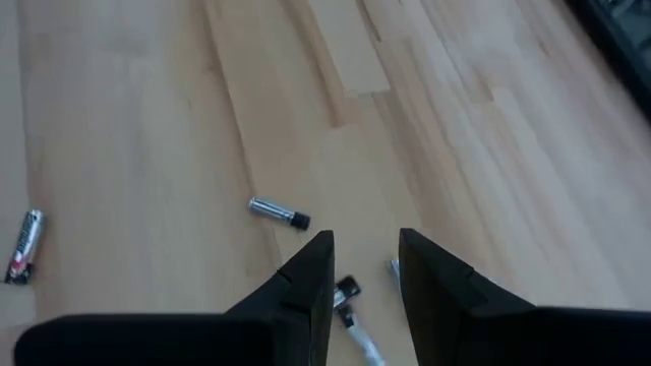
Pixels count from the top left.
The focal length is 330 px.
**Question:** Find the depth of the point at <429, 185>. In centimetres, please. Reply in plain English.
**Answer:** From where the picture was taken, the point at <429, 185> is about 26.2 centimetres away.

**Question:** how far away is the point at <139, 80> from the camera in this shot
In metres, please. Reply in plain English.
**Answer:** The point at <139, 80> lies at roughly 0.249 metres from the camera.

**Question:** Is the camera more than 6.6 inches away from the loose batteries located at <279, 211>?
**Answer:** yes

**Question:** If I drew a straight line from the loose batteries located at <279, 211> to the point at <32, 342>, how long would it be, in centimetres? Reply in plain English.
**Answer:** The distance of the loose batteries located at <279, 211> from the point at <32, 342> is about 19.0 centimetres.

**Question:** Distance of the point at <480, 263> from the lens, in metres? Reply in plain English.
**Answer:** The camera sees the point at <480, 263> at a depth of 0.247 metres.

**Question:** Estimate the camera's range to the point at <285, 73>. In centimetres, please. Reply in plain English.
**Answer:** The z-distance from the camera to the point at <285, 73> is 27.5 centimetres.

